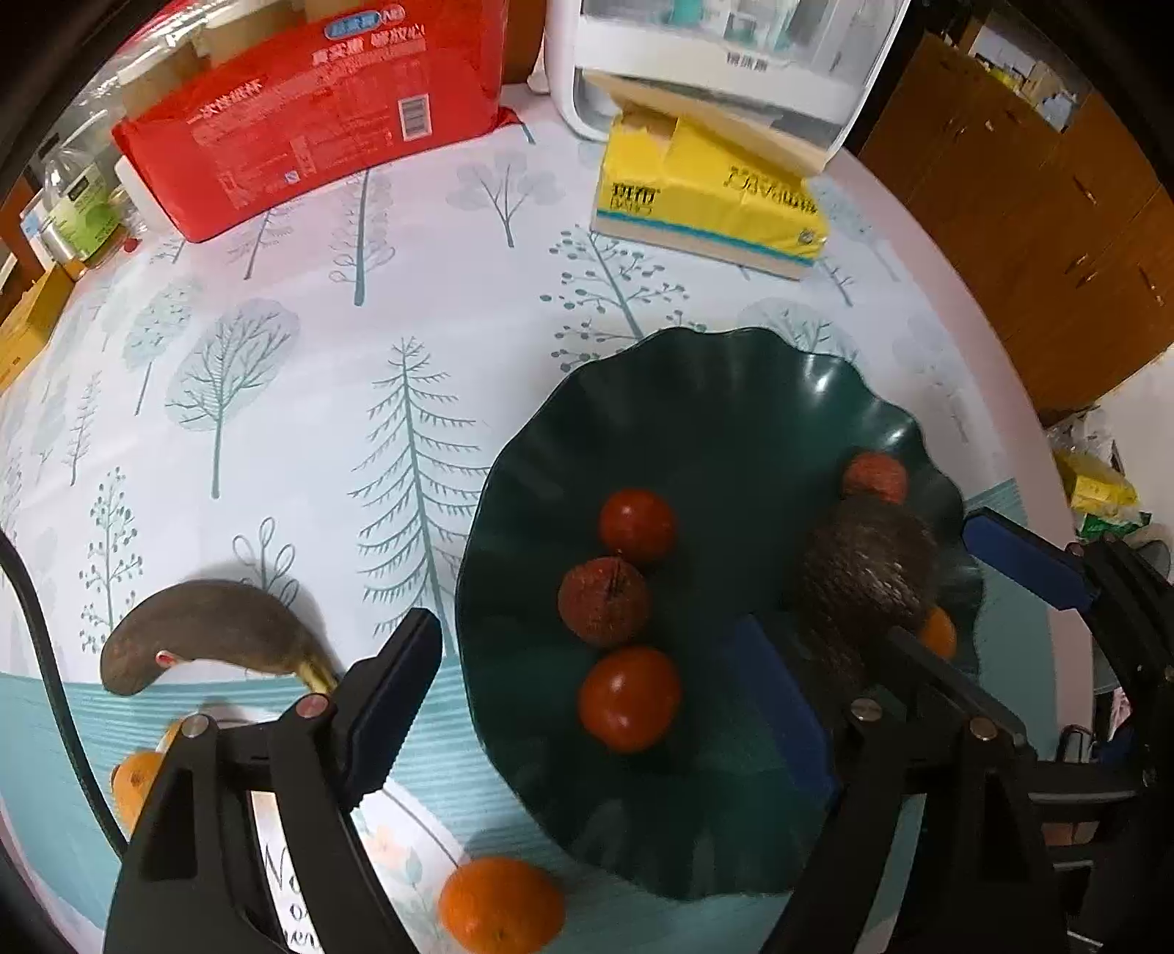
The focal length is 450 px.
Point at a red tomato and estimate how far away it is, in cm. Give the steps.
Pixel: (635, 523)
Endpoints: (602, 508), (674, 544)
Apparent span = √((674 - 602)² + (544 - 508)²) = 80 px
Real span ≈ 2.8 cm
Depth = focal length · real span / apparent span = 450 · 2.8 / 80 = 15.8 cm
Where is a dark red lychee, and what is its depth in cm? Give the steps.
Pixel: (604, 600)
Endpoints: (571, 569), (638, 633)
Apparent span = √((638 - 571)² + (633 - 569)²) = 93 px
Real span ≈ 3.1 cm
Depth = focal length · real span / apparent span = 450 · 3.1 / 93 = 15.0 cm
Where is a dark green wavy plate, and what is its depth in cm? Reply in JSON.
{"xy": [727, 412], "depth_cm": 18.8}
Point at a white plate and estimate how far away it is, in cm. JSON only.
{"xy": [412, 845], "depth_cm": 12.9}
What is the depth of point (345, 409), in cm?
18.4
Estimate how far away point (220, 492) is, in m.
0.164
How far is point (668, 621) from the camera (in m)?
0.163
